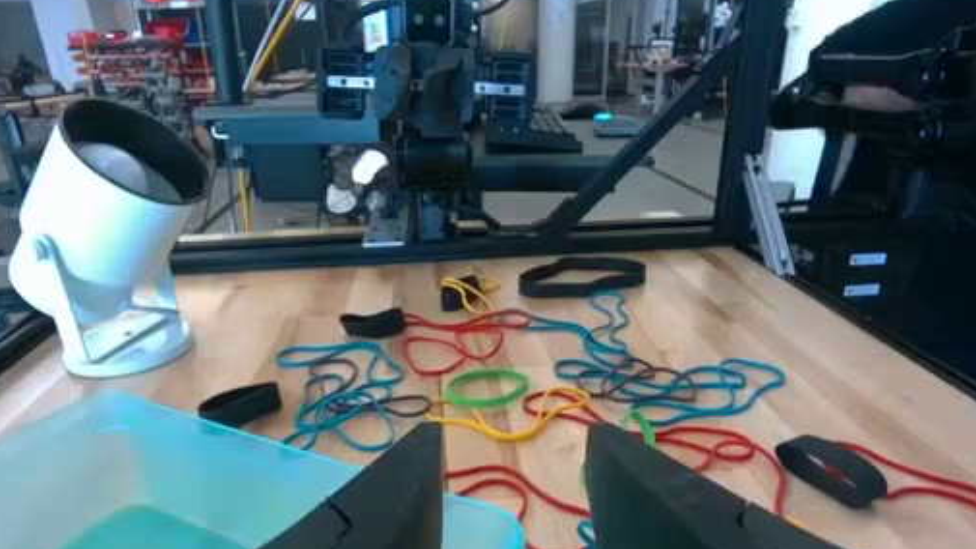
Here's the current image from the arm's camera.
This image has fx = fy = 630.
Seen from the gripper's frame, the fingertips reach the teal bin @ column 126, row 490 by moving 22 cm left, 16 cm down and 23 cm forward.
